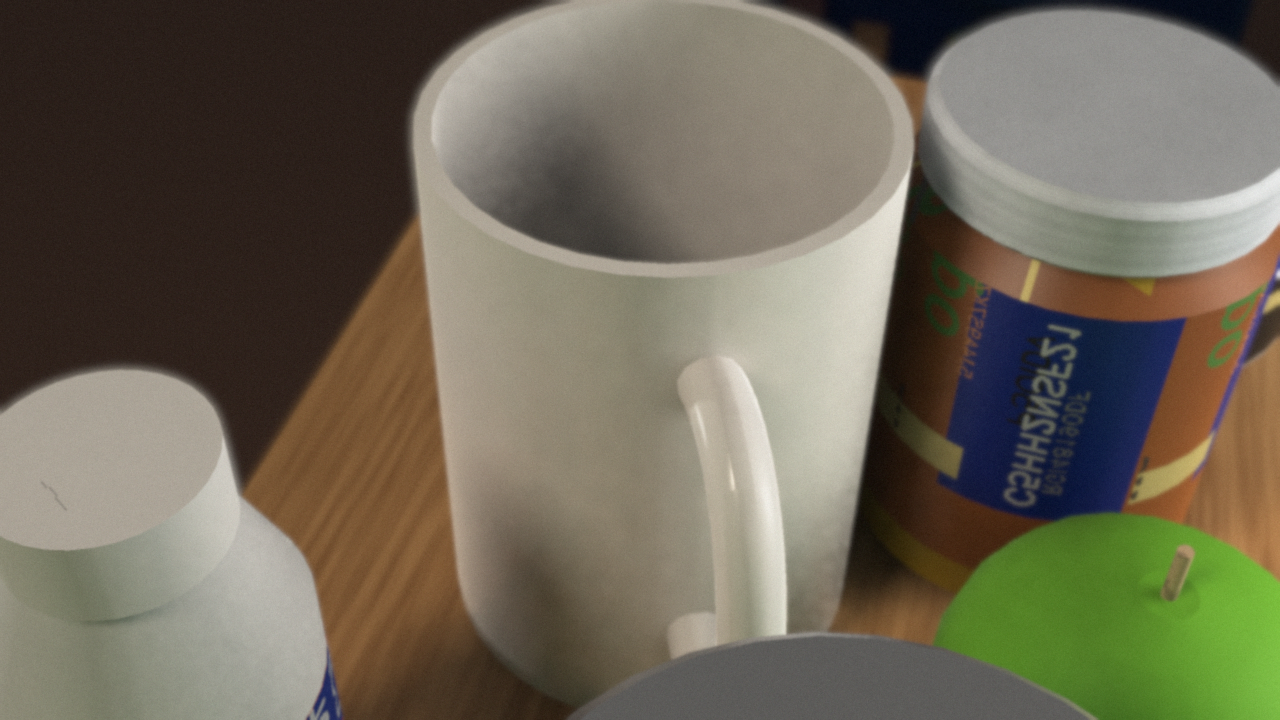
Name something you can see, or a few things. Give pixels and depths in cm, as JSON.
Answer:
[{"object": "jar", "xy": [1068, 282], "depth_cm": 24.7}]

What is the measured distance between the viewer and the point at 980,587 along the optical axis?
0.248 metres

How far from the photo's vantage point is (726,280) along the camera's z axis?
213 millimetres

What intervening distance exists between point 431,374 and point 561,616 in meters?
0.099

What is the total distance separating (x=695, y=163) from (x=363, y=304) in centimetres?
11.4

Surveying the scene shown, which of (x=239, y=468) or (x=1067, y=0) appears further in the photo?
(x=1067, y=0)

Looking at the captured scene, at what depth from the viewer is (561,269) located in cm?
21.5

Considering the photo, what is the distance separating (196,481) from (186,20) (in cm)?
271.9

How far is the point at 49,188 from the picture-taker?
235.2 centimetres

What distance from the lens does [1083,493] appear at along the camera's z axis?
10.75 inches

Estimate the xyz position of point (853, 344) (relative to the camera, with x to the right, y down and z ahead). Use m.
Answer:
(0.033, -0.002, 0.239)

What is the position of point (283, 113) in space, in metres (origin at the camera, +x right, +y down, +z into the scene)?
(-0.584, -0.403, 2.510)

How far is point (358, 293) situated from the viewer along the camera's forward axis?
2.180m

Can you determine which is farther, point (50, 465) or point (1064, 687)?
point (1064, 687)

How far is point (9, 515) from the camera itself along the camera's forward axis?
6.98 inches

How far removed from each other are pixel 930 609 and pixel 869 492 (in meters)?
0.026

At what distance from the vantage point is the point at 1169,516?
0.946 feet

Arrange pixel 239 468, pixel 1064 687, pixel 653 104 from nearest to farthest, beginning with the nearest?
pixel 1064 687 < pixel 653 104 < pixel 239 468
